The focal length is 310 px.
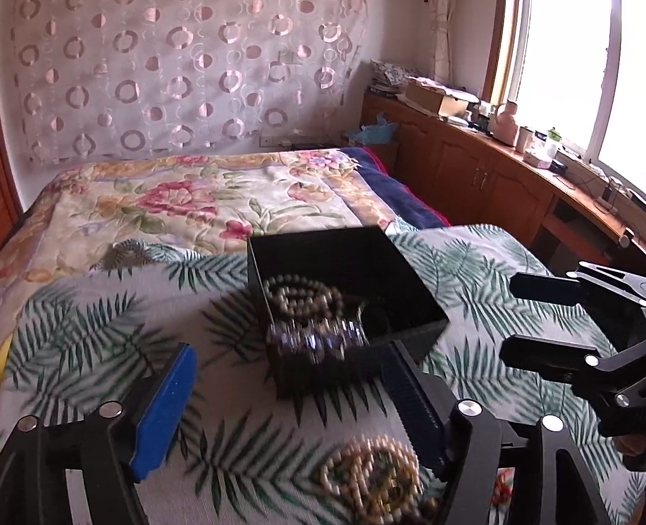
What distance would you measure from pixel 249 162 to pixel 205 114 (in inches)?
30.64

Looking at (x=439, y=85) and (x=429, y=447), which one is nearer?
(x=429, y=447)

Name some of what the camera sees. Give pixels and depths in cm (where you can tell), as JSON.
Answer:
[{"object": "pearl necklace", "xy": [301, 296]}, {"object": "palm-print bedspread", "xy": [97, 326], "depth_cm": 22.1}]

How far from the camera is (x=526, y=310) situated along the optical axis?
32.3cm

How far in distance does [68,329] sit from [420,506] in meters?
0.315

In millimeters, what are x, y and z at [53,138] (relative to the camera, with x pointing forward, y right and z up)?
(1268, -1612, 780)

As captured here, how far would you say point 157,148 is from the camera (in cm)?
167.5

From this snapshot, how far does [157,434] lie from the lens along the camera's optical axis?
0.069 metres

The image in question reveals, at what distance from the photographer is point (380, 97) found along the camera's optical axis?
1.906 meters

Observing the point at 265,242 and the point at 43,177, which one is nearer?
the point at 265,242

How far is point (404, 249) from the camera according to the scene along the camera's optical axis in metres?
0.380

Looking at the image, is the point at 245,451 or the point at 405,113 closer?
the point at 245,451

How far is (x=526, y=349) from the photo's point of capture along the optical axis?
124mm

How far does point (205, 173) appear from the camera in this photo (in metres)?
1.126

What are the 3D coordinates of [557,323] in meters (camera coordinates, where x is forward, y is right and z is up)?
(0.313, 0.302, -0.075)

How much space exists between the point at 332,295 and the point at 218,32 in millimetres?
1865

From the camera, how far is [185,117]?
1643 millimetres

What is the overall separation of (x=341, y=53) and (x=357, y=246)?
200.1 cm
